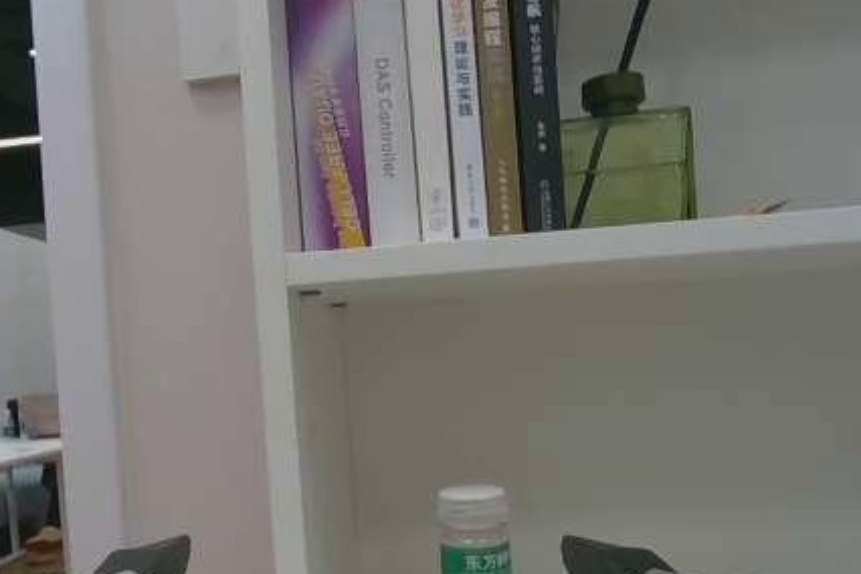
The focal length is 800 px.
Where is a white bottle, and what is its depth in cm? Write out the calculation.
Position in the image: (469, 510)
Endpoints: (441, 554), (507, 551)
Size in pixels = √((507 − 441)² + (554 − 551)²) = 66 px
Real size ≈ 3.8 cm
Distance from the camera = focal length × real size ÷ size in pixels = 800 × 3.8 ÷ 66 = 46.1 cm
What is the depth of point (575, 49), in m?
0.647
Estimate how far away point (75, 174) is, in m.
0.705
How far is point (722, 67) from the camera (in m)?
0.631
